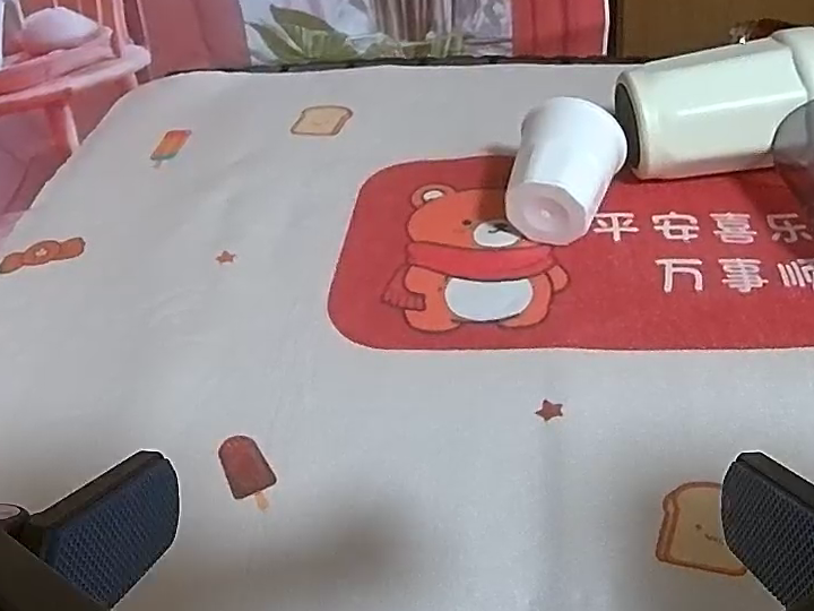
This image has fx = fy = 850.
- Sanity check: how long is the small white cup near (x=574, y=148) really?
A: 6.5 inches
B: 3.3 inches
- B
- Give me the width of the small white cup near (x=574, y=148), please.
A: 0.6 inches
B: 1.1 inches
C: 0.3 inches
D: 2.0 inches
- D
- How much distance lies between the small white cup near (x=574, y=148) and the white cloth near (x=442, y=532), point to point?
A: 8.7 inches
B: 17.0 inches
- A
